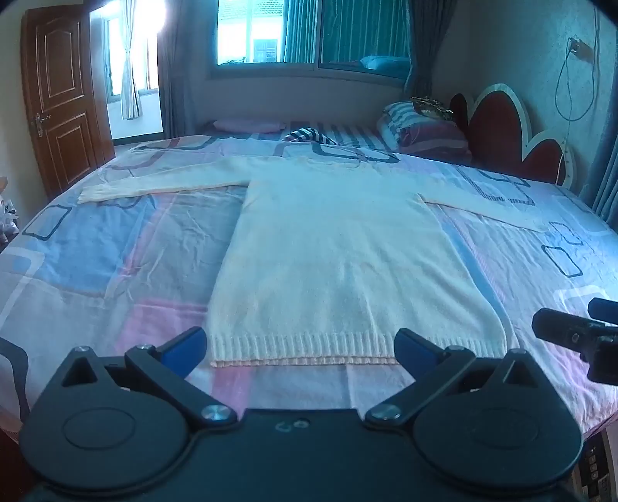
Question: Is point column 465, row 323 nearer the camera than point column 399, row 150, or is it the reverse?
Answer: Point column 465, row 323.

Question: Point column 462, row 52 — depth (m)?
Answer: 1.60 m.

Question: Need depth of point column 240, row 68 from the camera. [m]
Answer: 1.84 m.

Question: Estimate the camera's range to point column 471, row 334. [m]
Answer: 0.31 m.

